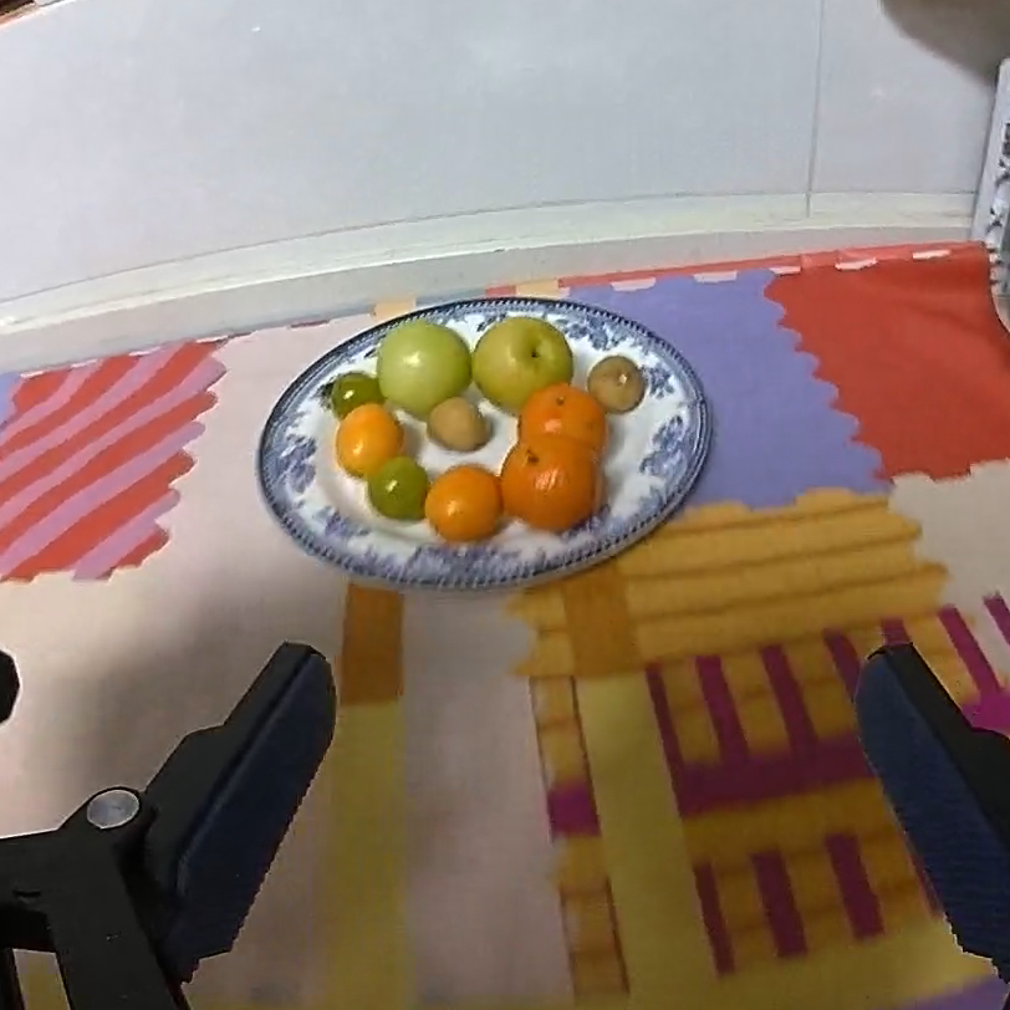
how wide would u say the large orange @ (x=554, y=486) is roughly 41 millimetres
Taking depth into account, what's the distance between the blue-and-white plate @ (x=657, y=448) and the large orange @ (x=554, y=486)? The distance is about 70 millimetres.
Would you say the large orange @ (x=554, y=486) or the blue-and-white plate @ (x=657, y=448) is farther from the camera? I'd go with the blue-and-white plate.
